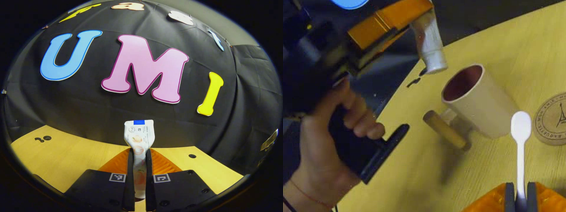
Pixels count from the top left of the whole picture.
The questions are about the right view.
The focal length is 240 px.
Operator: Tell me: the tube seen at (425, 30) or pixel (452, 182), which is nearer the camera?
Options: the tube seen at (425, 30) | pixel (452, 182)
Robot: the tube seen at (425, 30)
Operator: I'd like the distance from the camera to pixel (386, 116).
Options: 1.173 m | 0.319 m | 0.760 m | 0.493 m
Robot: 0.760 m
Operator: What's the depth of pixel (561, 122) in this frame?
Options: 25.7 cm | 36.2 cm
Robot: 25.7 cm
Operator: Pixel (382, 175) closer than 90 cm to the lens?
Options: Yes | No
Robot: Yes
